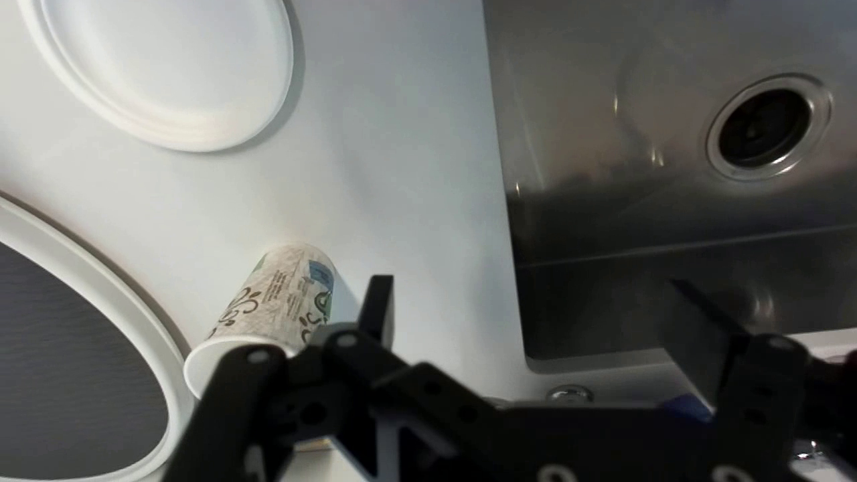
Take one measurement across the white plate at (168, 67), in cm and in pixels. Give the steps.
True size ~ 15.1 cm
Opposite edges: (56, 76), (292, 76)
Size in the image = 292 - 56 = 236 px
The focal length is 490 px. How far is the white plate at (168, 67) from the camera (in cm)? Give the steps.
Depth = focal length * true size / size in the image = 490 * 15.1 / 236 = 31.4 cm
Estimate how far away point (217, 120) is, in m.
0.327
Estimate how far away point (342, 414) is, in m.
0.116
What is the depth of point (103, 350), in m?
0.448
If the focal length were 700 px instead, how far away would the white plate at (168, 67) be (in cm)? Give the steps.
Depth = focal length * true size / size in the image = 700 * 15.1 / 236 = 44.8 cm
